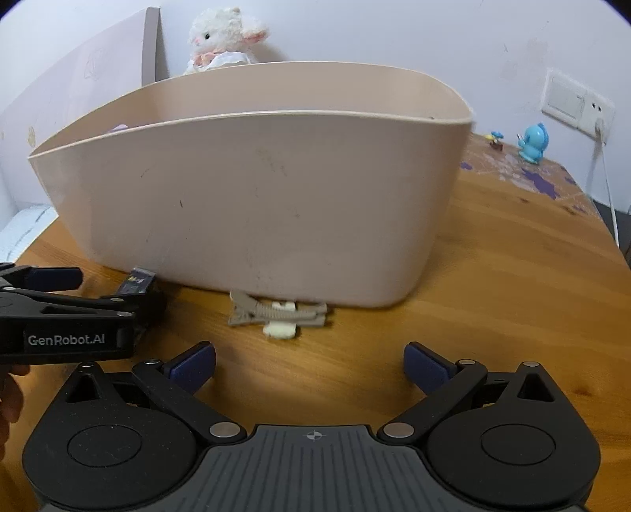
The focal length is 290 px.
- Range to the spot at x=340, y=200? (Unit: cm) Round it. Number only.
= 11
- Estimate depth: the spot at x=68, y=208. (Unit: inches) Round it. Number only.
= 6
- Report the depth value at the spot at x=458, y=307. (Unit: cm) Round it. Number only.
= 18
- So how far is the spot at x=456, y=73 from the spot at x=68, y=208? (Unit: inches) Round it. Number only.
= 22
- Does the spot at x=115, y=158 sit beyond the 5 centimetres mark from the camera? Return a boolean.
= true
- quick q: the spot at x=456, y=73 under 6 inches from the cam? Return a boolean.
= false
